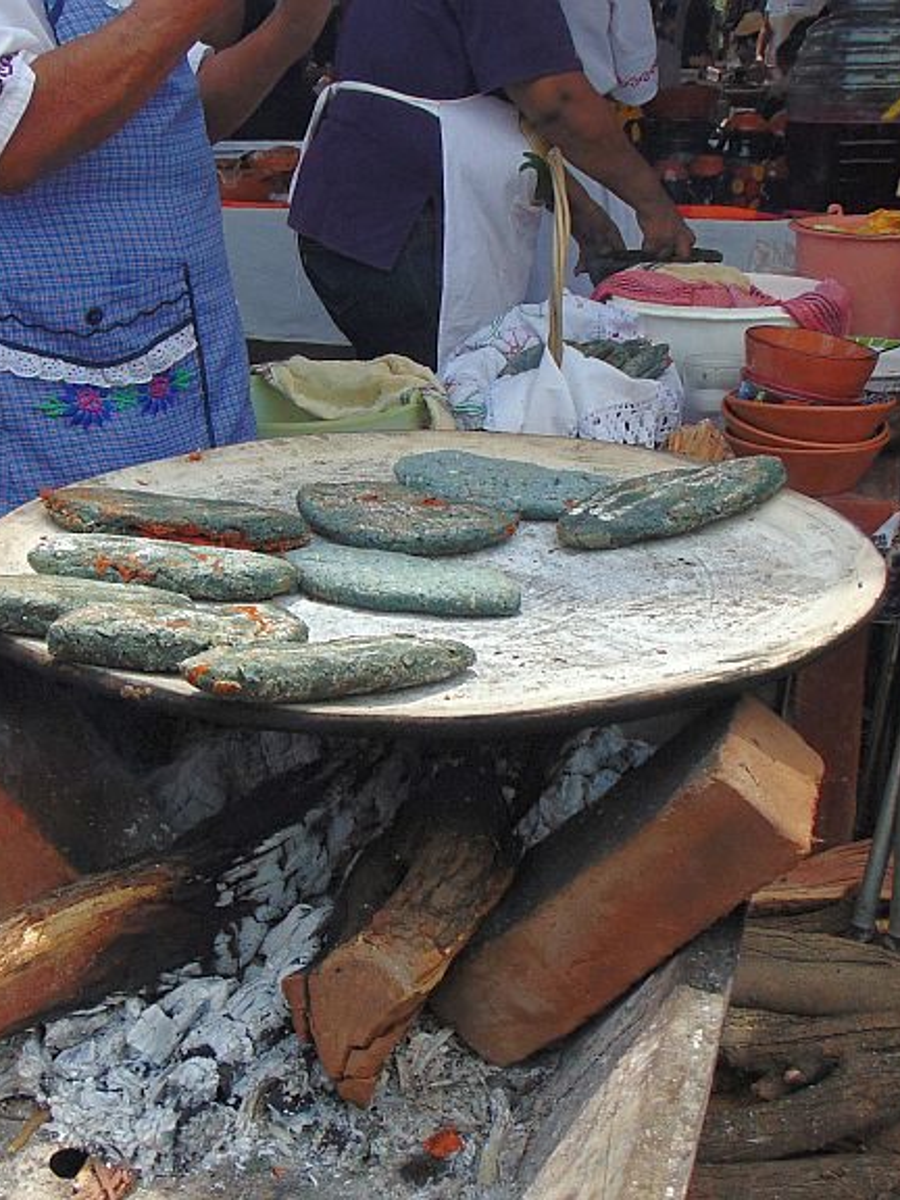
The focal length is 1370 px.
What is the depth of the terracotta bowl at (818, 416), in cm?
287.5
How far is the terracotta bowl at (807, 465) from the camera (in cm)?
290.8
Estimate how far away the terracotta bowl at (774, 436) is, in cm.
292.2
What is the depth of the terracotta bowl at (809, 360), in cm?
291.2
